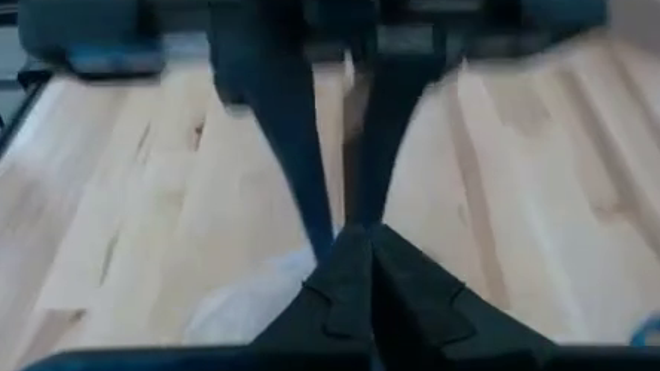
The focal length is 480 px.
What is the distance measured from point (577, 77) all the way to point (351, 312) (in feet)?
1.514

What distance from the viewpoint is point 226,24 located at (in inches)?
5.79

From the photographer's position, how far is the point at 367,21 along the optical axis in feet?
0.508

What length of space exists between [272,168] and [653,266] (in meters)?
0.282

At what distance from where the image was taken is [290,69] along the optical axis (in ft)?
0.484

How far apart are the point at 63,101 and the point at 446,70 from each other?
452 millimetres

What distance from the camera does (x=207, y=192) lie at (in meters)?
0.390

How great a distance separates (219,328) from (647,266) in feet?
0.931

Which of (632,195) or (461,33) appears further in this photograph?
(632,195)

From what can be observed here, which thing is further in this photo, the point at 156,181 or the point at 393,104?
the point at 156,181

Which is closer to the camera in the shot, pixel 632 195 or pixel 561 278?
pixel 561 278

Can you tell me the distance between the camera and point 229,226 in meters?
0.365

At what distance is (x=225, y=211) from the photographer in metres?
0.375

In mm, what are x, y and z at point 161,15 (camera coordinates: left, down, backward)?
(55, -56, -156)

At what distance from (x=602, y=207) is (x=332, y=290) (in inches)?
13.50

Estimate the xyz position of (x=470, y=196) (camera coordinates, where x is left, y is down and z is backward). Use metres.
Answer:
(-0.106, 0.008, -0.368)

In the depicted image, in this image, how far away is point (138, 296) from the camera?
33.2 cm

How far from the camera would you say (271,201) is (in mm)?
379

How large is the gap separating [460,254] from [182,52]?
0.793ft

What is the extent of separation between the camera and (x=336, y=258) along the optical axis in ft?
0.281

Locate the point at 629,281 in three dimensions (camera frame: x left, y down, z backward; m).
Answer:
(-0.194, 0.062, -0.314)

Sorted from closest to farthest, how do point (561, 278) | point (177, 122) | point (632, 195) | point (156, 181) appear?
point (561, 278) → point (632, 195) → point (156, 181) → point (177, 122)

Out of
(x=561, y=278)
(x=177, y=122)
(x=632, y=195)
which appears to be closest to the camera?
(x=561, y=278)
